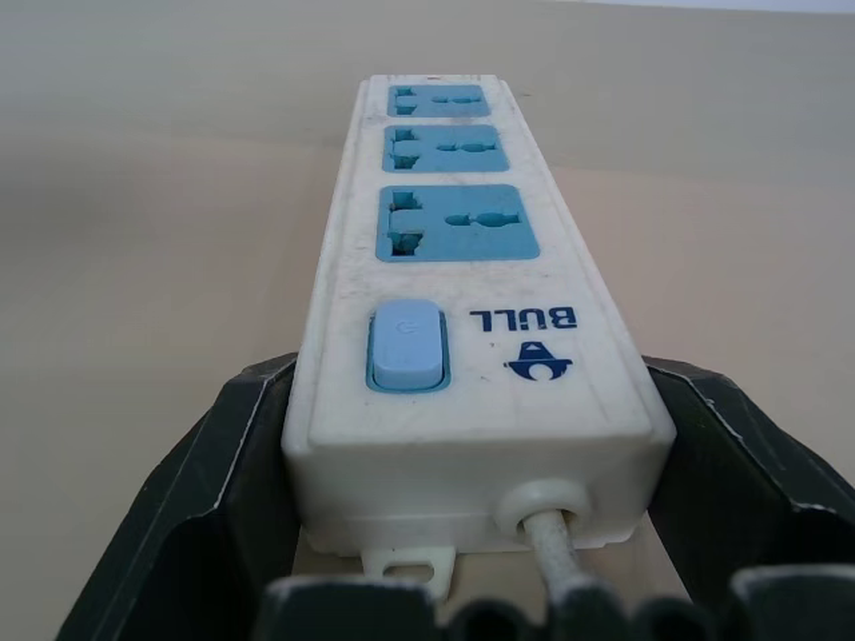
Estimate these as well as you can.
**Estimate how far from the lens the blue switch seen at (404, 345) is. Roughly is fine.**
Maybe 8 centimetres.

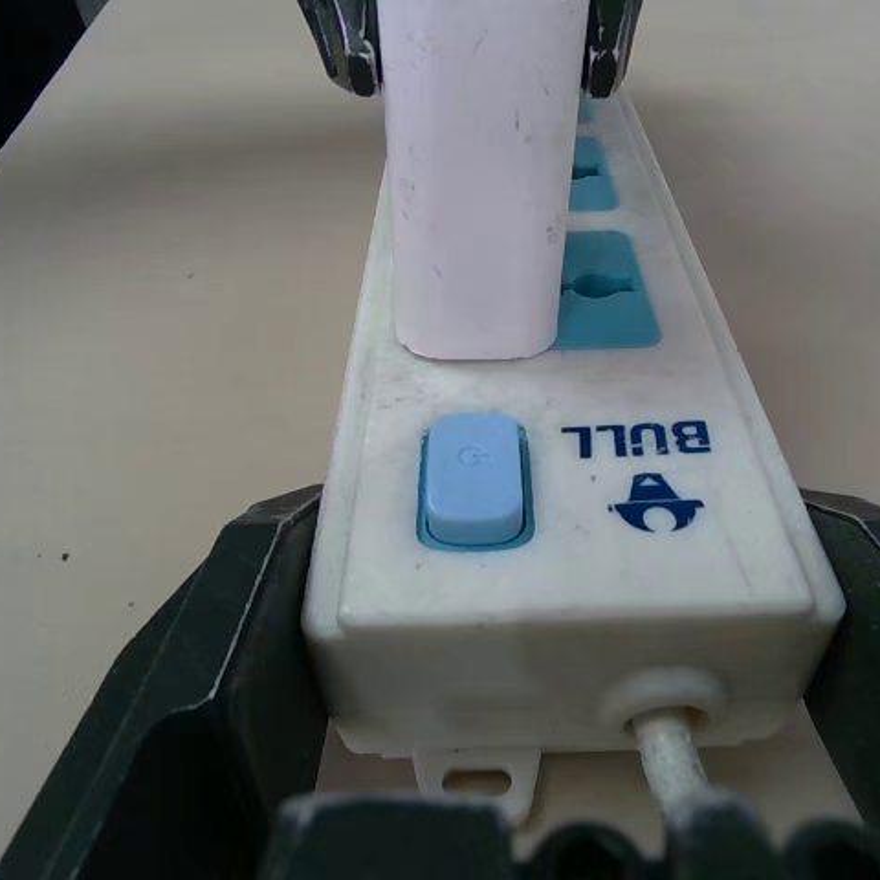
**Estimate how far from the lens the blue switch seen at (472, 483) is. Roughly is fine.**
Maybe 8 centimetres.

